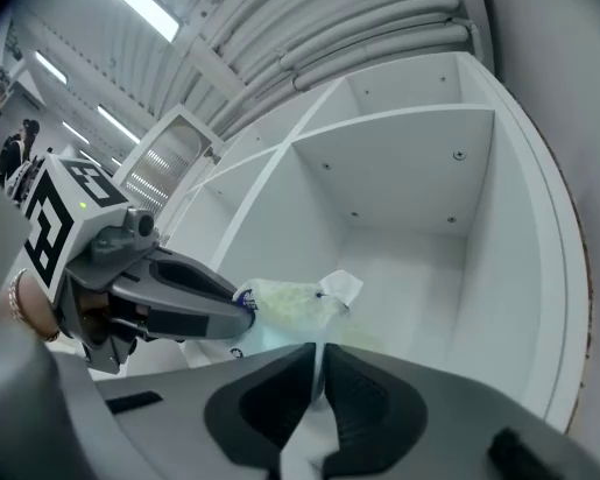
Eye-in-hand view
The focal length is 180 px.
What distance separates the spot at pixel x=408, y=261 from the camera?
299 mm
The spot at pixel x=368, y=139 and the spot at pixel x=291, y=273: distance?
226 mm
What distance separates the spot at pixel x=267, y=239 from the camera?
246 mm
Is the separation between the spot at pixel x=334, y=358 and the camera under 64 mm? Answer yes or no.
no
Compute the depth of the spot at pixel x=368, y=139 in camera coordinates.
197 mm
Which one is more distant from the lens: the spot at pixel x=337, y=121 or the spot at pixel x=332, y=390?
the spot at pixel x=337, y=121
